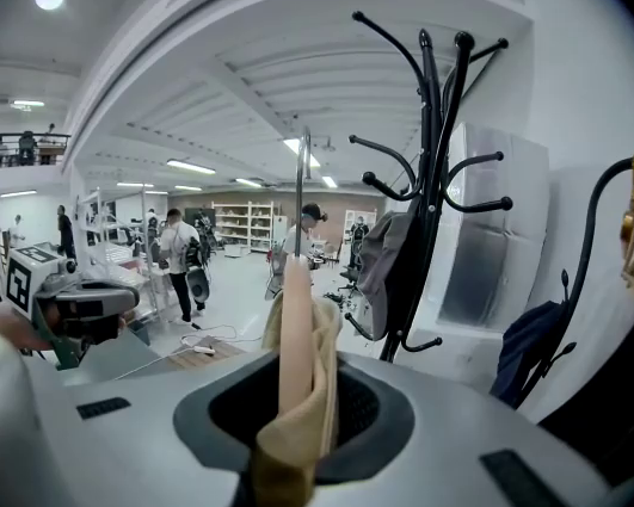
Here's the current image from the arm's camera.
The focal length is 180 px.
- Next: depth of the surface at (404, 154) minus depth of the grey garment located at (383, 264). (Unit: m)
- 2.65 meters
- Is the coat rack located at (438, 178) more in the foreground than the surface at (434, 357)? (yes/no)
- yes
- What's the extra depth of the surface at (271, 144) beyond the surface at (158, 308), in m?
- 0.96 meters
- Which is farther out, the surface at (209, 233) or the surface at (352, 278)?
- the surface at (209, 233)
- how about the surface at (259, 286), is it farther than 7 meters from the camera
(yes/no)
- no
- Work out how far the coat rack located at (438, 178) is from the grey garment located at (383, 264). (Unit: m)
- 0.18 meters
